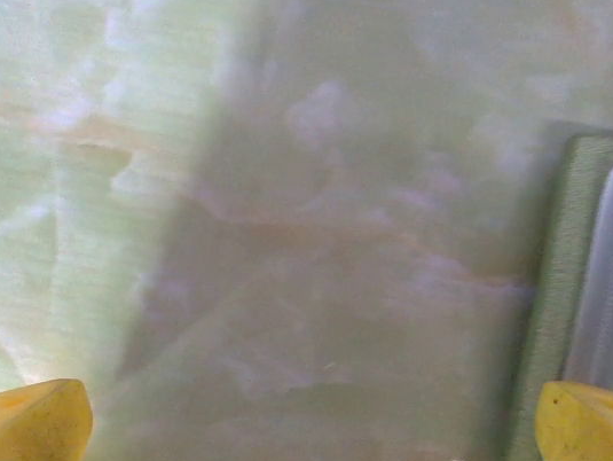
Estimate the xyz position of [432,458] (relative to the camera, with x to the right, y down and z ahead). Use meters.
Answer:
(0.029, 0.053, 0.104)

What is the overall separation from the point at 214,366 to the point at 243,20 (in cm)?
7.7

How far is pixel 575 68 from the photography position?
10.5cm

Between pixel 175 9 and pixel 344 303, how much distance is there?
74mm

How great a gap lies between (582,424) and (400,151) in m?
0.064

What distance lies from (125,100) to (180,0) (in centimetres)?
2.5

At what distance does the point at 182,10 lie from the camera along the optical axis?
0.098 m

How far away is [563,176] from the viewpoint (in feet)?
0.335

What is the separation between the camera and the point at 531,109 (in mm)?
104

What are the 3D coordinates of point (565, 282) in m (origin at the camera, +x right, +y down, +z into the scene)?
(0.058, 0.012, 0.099)

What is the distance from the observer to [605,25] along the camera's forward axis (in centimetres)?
10.5

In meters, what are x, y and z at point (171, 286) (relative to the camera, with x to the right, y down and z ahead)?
(-0.030, 0.012, 0.099)

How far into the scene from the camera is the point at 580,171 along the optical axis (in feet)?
0.325

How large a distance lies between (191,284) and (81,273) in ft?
0.078

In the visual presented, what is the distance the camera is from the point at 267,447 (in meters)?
0.101

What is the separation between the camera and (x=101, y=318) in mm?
98

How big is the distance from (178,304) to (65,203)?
0.107 feet

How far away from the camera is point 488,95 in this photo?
4.07 inches
